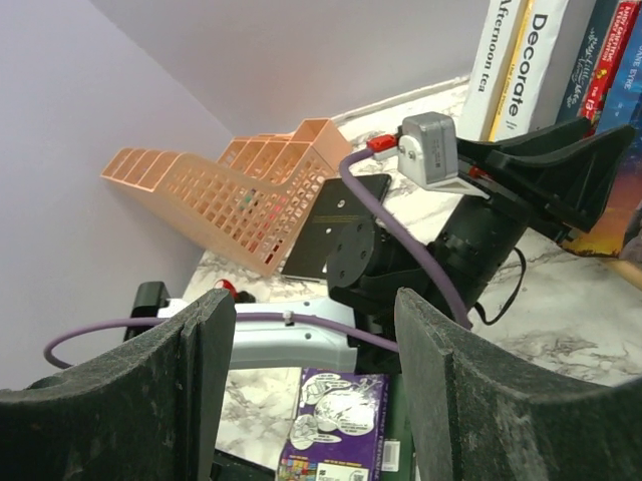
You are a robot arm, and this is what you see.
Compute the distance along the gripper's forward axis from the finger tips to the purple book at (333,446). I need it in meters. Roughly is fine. 0.06
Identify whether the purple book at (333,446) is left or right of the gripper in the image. right
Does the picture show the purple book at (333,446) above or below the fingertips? below
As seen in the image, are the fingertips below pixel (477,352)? no
